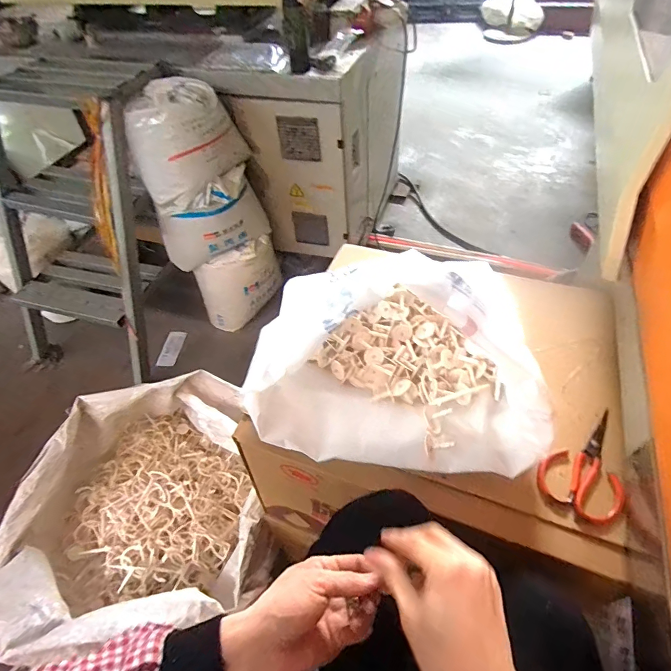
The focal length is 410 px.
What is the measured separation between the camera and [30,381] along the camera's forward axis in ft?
5.429

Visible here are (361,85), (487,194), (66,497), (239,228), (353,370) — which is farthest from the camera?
(487,194)

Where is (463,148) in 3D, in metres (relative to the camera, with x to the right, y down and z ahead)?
(0.750, -1.093, 2.395)

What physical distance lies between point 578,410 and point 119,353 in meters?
1.834

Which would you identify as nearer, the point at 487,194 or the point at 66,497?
the point at 66,497

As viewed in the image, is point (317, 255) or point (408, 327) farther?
point (317, 255)

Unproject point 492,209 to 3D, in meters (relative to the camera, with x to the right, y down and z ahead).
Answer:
(0.839, -0.670, 2.186)

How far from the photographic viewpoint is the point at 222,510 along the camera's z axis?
1.150m

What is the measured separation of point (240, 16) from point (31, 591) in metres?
1.459

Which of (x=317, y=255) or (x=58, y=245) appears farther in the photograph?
(x=317, y=255)

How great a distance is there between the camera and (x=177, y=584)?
101.0 cm

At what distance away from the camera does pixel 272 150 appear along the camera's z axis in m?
1.332

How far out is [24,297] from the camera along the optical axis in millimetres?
1501

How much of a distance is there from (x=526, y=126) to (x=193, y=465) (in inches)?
99.20

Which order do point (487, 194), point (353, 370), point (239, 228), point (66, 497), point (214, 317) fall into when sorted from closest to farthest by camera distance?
point (353, 370), point (66, 497), point (239, 228), point (214, 317), point (487, 194)

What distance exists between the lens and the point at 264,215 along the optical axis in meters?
1.553

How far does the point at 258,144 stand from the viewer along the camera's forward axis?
1.315 m

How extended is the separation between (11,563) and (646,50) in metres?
1.454

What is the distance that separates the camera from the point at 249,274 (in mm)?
1658

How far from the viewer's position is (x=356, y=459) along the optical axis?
0.619m

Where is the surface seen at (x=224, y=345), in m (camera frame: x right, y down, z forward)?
(-0.539, 0.047, 1.987)

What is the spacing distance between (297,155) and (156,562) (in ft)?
4.068

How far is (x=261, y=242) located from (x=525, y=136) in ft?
5.886
